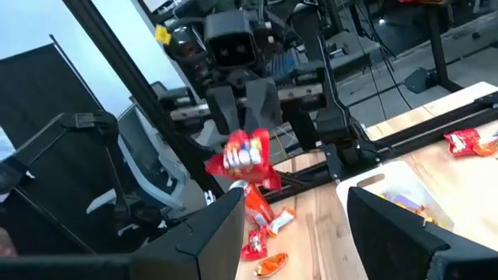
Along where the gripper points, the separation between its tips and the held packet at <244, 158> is 125 millimetres.
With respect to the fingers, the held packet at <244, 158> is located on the left.
